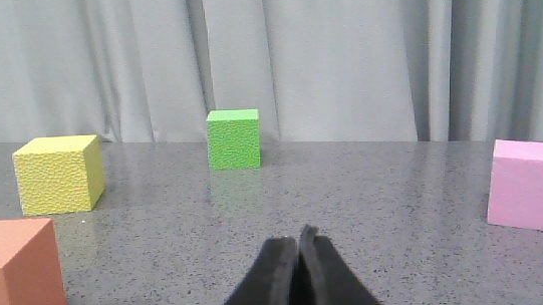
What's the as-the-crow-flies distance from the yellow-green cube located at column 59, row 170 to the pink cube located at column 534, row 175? The distance is about 16.1 in.
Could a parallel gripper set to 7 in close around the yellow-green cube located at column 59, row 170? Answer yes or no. Yes.
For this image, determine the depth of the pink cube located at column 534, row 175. The camera is 15.5 in from the pink cube located at column 534, row 175.
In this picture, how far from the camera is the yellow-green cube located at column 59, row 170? Roughly 17.9 in from the viewpoint.
